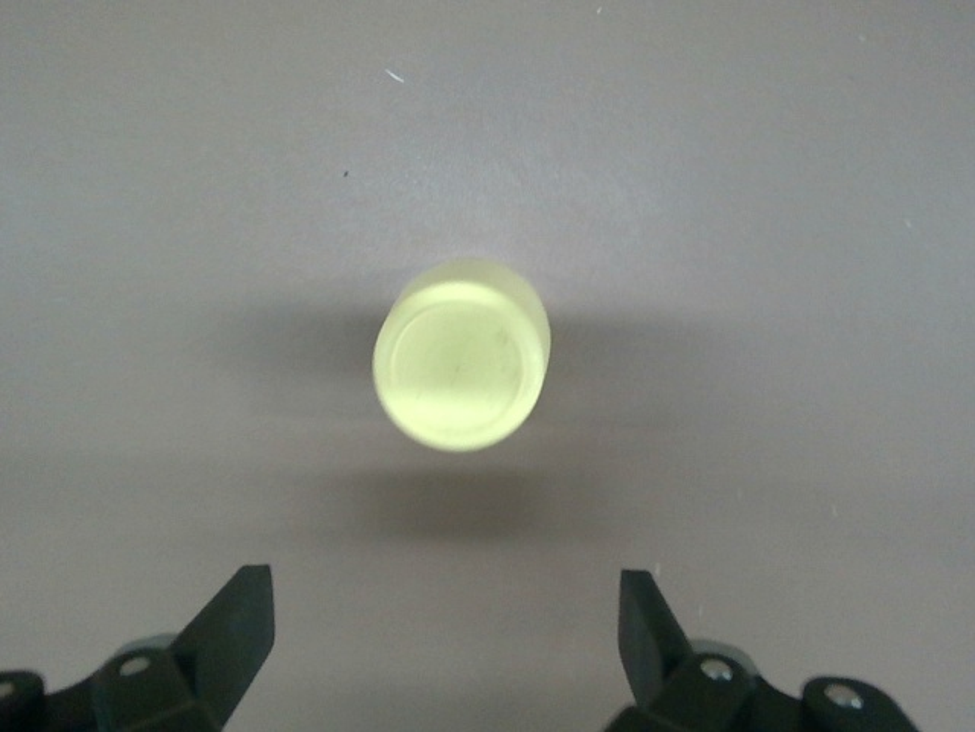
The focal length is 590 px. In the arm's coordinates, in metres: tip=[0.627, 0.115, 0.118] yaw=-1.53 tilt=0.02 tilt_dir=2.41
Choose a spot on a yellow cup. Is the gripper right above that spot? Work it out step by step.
Yellow cup: pixel (459, 359)
Going straight down, the gripper lands at: (469, 460)
Gap right in the image ≈ 0.001 m
Gap up in the image ≈ 0.059 m
Image right, in the arm's axes = (cos(yaw), sin(yaw)) = (cos(-1.53), sin(-1.53)) = (0.041, -0.999)
Image up, in the arm's axes = (-sin(yaw), cos(yaw)) = (0.999, 0.041)
Move = gap right × image right + gap up × image up = 0.001 × (0.041, -0.999) + 0.059 × (0.999, 0.041) = (0.059, 0.001) m
Goal = tip + move = (0.627, 0.115) + (0.059, 0.001) = (0.686, 0.116) m
Distance to move = √(0.059² + 0.001²) = 0.059 m
Lined up (within 0.02 m)? 0.059 ≥ 0.02, so no
